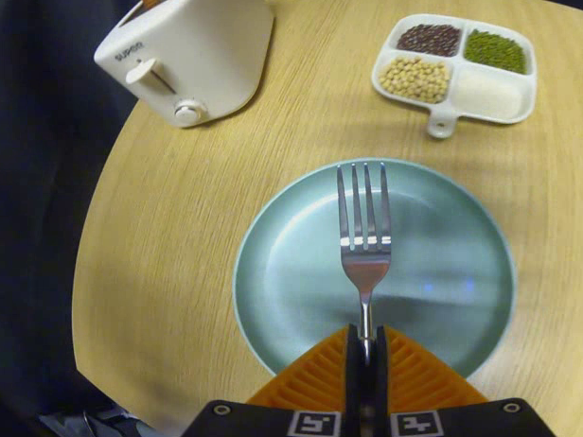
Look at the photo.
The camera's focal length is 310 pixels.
- From this vantage point, how far off is the plate located at (286, 270)? Measure in inches.
- Approximately 10.1 inches.
- As seen in the photo, which lies farther from the camera: point (581, 198) or point (224, 178)?
- Point (224, 178).
- Depth estimate for point (313, 54), please. Measure in inches.
- Approximately 13.5 inches.
- Point (211, 325) — depth? Measure in inches.
- Approximately 11.1 inches.
- Would you say point (142, 105) or point (575, 336) is farther from the camera?
- Point (142, 105).
- How far does point (279, 127) lie from the point of view of this shot? Measure in inches.
- Approximately 12.6 inches.
- What distance is there between the plate located at (286, 270) and point (581, 198)? Measure in inches.
- Approximately 10.6 inches.
